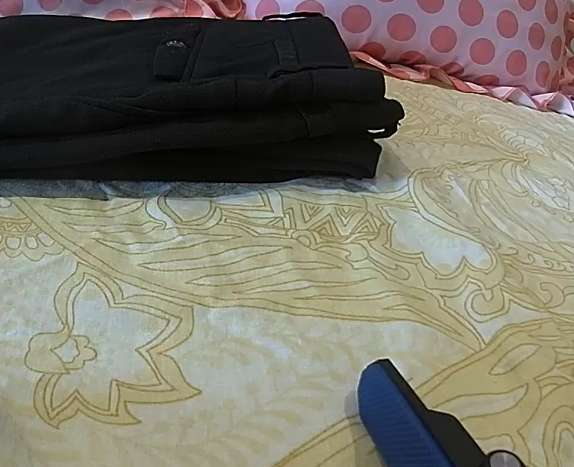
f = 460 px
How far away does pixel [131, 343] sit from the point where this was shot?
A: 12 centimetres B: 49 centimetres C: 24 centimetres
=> A
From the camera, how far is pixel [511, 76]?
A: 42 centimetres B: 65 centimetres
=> A
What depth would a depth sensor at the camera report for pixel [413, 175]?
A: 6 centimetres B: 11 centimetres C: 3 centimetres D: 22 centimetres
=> D
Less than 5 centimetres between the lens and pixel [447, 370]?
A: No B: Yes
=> A
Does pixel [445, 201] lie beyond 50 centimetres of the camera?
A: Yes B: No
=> B
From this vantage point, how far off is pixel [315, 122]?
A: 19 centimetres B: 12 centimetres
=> A
